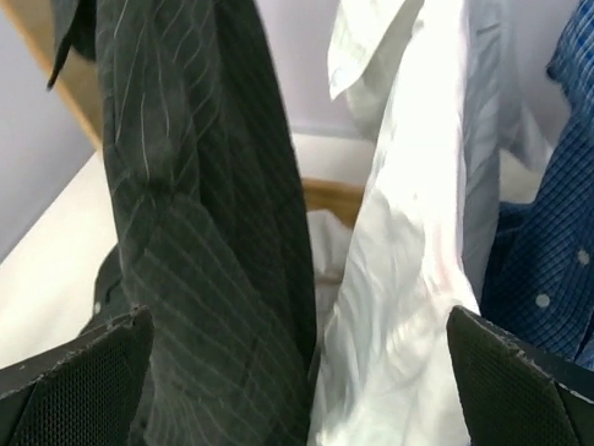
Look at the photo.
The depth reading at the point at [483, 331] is 0.121 m.
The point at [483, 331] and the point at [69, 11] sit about 0.238 m from each other.
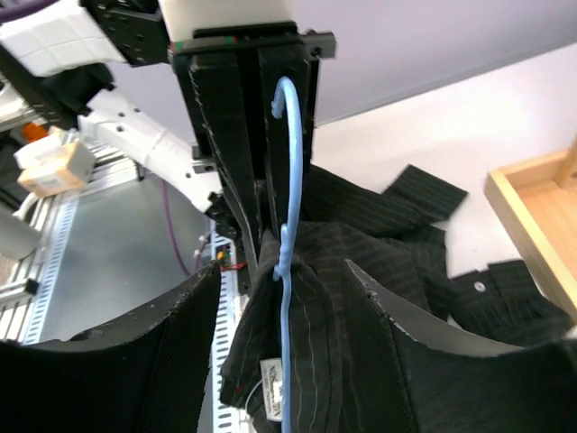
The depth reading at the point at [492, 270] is 0.469 m.
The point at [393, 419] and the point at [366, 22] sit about 0.709 m from each other.
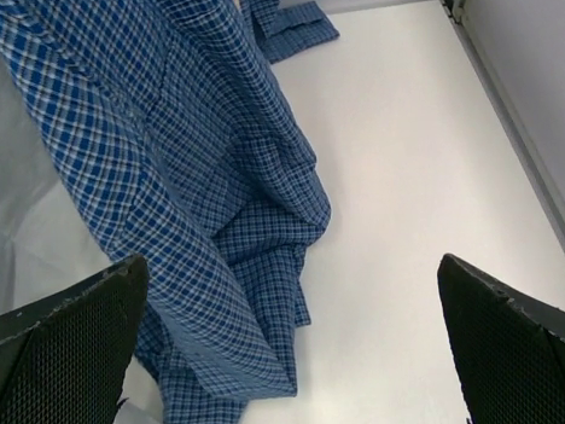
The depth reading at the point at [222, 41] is 0.276 m.
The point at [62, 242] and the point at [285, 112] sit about 0.225 m from each other.
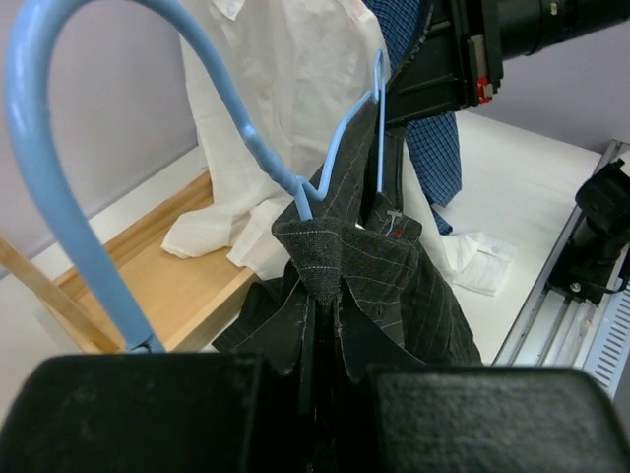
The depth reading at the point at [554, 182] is 0.691 m.
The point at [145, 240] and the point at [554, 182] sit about 0.733 m from each other.
